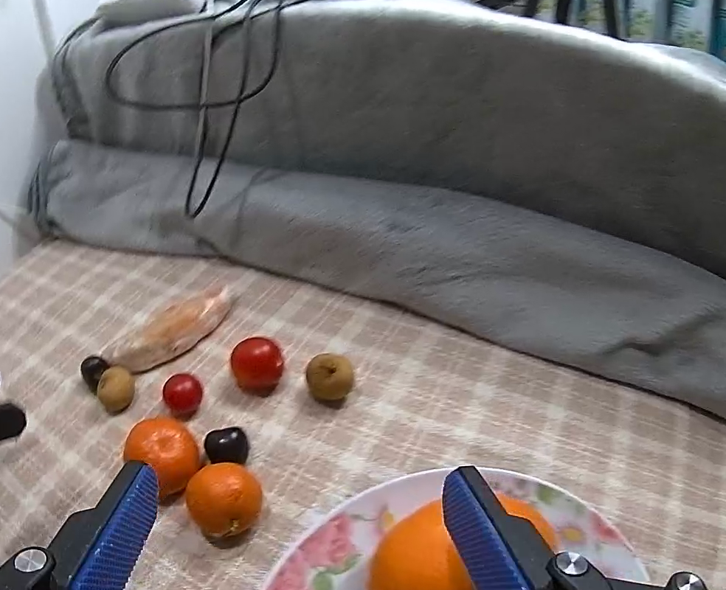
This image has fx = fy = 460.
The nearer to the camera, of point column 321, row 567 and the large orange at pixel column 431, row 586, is the large orange at pixel column 431, row 586.
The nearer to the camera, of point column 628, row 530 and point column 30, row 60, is point column 628, row 530.
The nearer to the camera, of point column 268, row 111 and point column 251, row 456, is point column 251, row 456.
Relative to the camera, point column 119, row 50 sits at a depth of 336 mm.
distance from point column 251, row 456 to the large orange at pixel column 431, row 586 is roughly 134 mm
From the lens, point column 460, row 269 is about 294 mm away.
